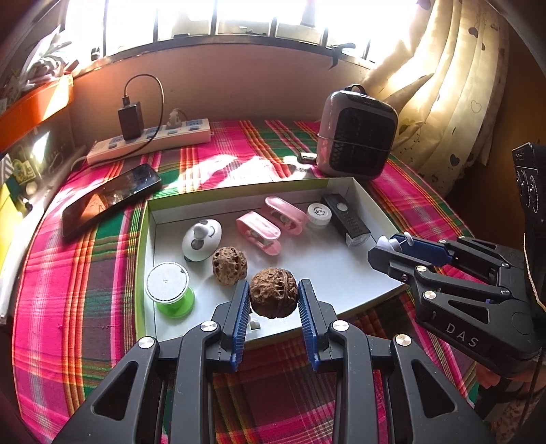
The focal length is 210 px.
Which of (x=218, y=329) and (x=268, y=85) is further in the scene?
(x=268, y=85)

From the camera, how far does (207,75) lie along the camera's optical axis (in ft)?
1.222

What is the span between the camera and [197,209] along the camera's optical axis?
21.1 centimetres

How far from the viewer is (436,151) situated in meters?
0.582

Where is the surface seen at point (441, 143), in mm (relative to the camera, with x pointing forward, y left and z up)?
(525, -608, 320)

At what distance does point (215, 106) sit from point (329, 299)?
0.487 m

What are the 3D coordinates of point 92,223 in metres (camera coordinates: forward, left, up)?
(0.189, 0.224, 0.010)

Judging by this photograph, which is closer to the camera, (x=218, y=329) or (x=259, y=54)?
(x=218, y=329)

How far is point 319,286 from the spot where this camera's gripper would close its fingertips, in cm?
6.7

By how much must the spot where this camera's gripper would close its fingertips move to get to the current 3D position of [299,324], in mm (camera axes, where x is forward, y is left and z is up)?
(26, -21, -39)

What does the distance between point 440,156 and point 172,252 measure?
92.4 centimetres

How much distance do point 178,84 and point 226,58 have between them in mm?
126

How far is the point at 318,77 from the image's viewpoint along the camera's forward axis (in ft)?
1.403

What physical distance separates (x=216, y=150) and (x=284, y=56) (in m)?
0.313

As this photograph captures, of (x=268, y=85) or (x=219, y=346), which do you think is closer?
(x=219, y=346)

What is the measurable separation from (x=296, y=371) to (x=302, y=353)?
0.050 feet

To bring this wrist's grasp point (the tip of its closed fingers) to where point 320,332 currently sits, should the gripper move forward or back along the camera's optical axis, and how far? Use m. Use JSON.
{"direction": "back", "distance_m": 0.055}

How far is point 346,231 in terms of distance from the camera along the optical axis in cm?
20.5

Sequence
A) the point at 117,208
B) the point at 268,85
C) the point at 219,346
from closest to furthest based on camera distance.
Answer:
1. the point at 219,346
2. the point at 117,208
3. the point at 268,85

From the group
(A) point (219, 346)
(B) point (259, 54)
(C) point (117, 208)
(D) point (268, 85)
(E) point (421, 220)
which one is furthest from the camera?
(D) point (268, 85)

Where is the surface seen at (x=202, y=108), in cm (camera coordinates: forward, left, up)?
(42.7, 17.1, 30.2)

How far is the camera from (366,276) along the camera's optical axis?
19.3 centimetres

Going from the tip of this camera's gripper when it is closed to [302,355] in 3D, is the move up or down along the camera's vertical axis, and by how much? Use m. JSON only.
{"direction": "down", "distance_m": 0.059}

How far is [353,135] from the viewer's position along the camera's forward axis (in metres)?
0.253

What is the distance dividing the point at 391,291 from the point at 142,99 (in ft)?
1.926

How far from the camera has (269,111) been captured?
0.479 meters

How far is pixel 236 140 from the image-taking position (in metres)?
0.367
